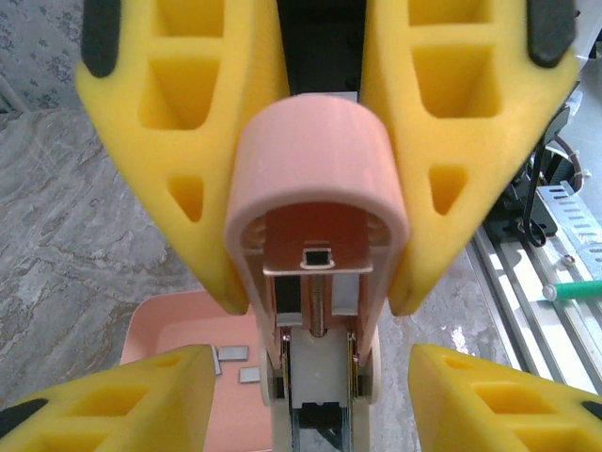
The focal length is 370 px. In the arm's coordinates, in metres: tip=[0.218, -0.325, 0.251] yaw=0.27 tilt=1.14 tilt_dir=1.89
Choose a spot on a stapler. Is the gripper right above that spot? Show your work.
Stapler: pixel (315, 151)
Where the gripper would land: (310, 365)
Offset right in the picture ≈ 0.008 m
Offset up in the picture ≈ -0.001 m
Picture right, in the arm's axes = (cos(yaw), sin(yaw)) = (cos(0.27), sin(0.27)) = (0.964, 0.267)
Picture up, in the arm's axes = (-sin(yaw), cos(yaw)) = (-0.267, 0.964)
Move = offset right · picture right + offset up · picture up = 0.008 · (0.964, 0.267) + (-0.001) · (-0.267, 0.964) = (0.008, 0.001) m
Target = tip + move = (0.218, -0.325) + (0.008, 0.001) = (0.226, -0.324) m
Distance to move = √(0.008² + 0.001²) = 0.008 m
Lined up (within 0.02 m)? 0.008 < 0.02, so yes
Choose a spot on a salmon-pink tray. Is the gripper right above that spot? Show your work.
Salmon-pink tray: pixel (179, 320)
Where the gripper would land: (310, 365)
Offset right in the picture ≈ -0.152 m
Offset up in the picture ≈ 0.123 m
Picture right, in the arm's axes = (cos(yaw), sin(yaw)) = (cos(0.27), sin(0.27)) = (0.964, 0.267)
Picture up, in the arm's axes = (-sin(yaw), cos(yaw)) = (-0.267, 0.964)
Move = offset right · picture right + offset up · picture up = -0.152 · (0.964, 0.267) + 0.123 · (-0.267, 0.964) = (-0.179, 0.078) m
Target = tip + move = (0.218, -0.325) + (-0.179, 0.078) = (0.039, -0.247) m
Distance to move = √((-0.179)² + 0.078²) = 0.195 m
Lined up (within 0.02 m)? 0.195 ≥ 0.02, so no
